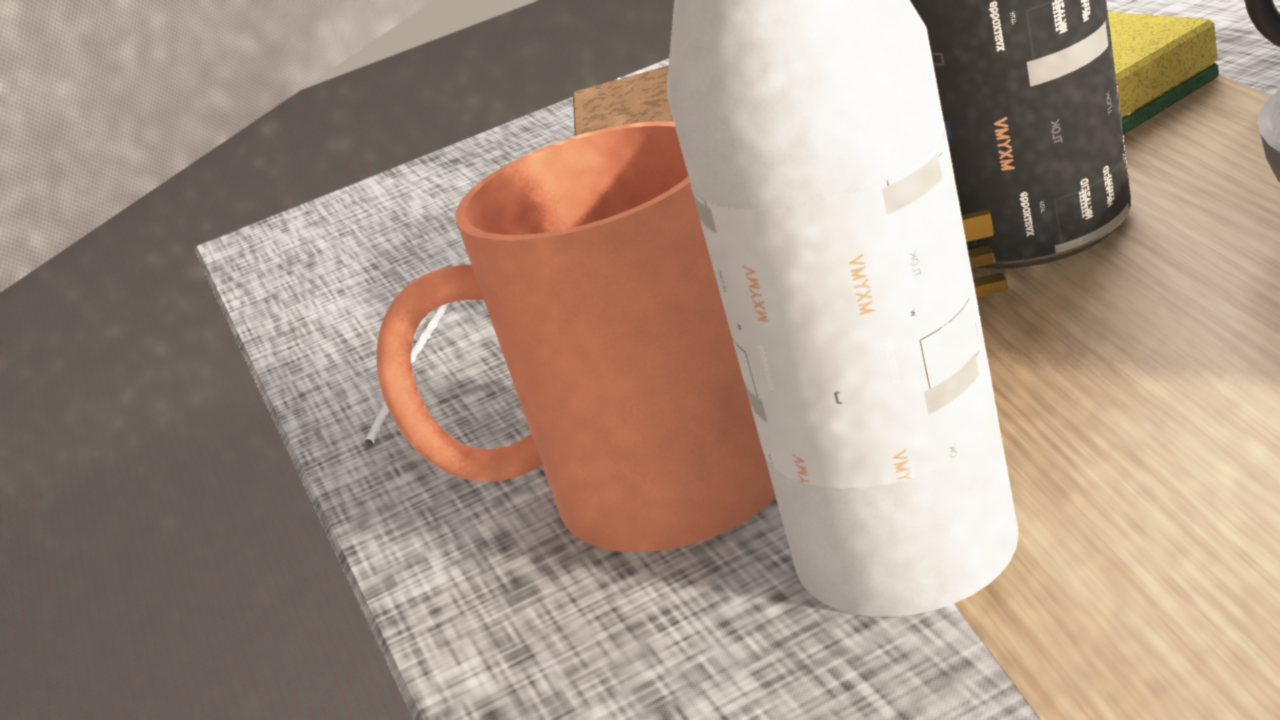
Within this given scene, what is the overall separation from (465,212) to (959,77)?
177 millimetres

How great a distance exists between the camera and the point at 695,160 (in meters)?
0.333

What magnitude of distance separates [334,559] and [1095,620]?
197.3 cm

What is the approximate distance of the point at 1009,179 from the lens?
1.631ft

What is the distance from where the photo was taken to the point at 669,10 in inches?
176.68

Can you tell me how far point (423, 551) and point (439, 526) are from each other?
13mm

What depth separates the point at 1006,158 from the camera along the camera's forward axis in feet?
1.619

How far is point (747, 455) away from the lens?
42.2 centimetres

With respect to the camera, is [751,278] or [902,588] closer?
[751,278]

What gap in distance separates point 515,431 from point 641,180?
11.0cm

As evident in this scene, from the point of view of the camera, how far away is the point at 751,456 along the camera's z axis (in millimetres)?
423

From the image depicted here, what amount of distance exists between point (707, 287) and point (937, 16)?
0.471ft

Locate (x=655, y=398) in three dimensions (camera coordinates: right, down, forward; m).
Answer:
(0.004, 0.010, 0.403)

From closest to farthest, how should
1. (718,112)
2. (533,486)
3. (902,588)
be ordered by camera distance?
1. (718,112)
2. (902,588)
3. (533,486)

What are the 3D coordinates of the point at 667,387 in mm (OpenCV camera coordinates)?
(7, 7, 402)

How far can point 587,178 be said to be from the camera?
45.0cm

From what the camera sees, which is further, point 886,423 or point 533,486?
point 533,486

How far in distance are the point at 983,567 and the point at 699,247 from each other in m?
0.111

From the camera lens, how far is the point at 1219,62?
630 mm

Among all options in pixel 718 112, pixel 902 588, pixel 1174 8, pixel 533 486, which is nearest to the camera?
pixel 718 112

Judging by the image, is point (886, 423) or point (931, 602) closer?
point (886, 423)

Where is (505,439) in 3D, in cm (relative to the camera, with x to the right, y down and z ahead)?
(-4.6, 2.7, 50.9)

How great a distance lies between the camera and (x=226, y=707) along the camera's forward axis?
1971 millimetres
